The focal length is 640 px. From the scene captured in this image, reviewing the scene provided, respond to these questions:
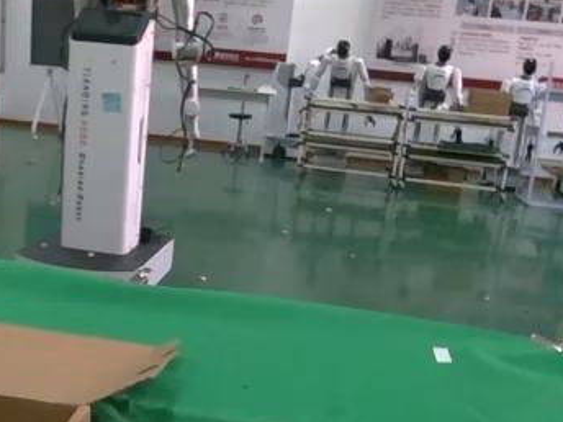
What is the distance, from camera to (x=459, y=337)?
2.511ft

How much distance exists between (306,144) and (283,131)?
392 mm

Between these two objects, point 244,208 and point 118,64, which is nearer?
point 118,64

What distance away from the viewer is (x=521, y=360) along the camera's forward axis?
2.368 feet

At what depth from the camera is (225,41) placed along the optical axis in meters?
6.533

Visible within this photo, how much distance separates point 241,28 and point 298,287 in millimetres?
3922

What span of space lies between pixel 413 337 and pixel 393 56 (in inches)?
239.38

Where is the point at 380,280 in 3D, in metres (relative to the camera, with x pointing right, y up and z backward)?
(0.527, -0.380, -3.546)

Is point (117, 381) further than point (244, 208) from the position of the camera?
No

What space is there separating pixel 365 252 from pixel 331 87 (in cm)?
268.2

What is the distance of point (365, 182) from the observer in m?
6.066

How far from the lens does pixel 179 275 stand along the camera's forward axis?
3.242 meters

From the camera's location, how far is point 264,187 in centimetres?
546.4

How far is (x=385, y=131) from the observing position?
6223mm

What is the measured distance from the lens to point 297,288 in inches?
128.97

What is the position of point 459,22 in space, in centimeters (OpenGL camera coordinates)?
(167.2, 179.6, -645.8)

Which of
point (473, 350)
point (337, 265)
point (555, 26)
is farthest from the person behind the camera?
point (555, 26)

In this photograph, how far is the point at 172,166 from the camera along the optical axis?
18.968 ft

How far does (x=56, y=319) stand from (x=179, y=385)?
0.197m

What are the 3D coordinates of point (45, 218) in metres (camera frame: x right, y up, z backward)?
(-1.509, -0.045, -3.960)

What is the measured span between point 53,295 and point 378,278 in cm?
294.3

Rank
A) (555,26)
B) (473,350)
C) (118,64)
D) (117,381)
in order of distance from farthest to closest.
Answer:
1. (555,26)
2. (118,64)
3. (473,350)
4. (117,381)

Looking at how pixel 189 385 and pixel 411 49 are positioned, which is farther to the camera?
pixel 411 49
